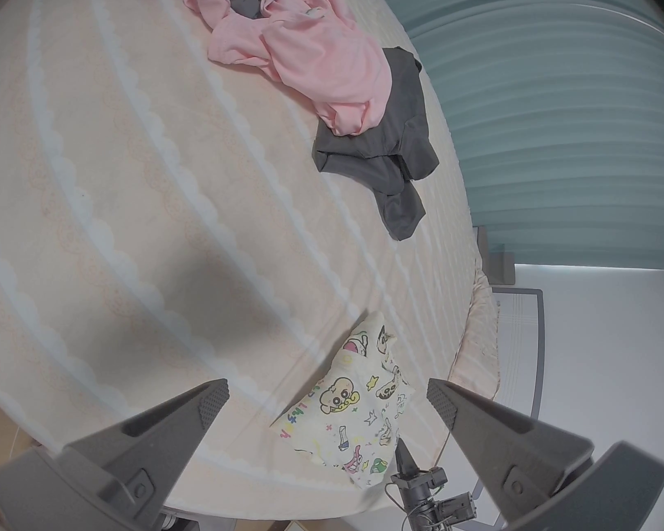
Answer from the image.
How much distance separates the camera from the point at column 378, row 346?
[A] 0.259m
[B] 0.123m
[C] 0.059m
[A] 0.259m
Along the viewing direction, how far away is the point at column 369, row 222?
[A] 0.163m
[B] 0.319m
[B] 0.319m
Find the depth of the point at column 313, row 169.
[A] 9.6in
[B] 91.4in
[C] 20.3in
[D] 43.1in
[A] 9.6in
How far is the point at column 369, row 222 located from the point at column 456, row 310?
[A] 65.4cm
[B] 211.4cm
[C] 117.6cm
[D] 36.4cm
[A] 65.4cm
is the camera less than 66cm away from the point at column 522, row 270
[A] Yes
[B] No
[B] No
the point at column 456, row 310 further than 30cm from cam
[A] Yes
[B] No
[A] Yes
